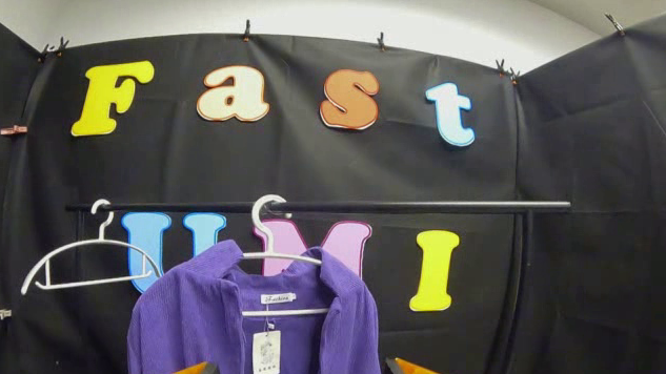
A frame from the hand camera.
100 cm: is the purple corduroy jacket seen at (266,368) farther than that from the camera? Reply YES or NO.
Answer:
NO.
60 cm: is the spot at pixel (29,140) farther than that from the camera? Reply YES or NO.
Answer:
YES.
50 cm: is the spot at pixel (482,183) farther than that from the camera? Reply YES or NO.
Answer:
YES.
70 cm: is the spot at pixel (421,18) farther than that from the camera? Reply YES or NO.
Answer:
YES.
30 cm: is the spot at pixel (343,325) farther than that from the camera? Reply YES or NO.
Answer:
YES.
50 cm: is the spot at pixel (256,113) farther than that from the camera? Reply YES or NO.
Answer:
YES.
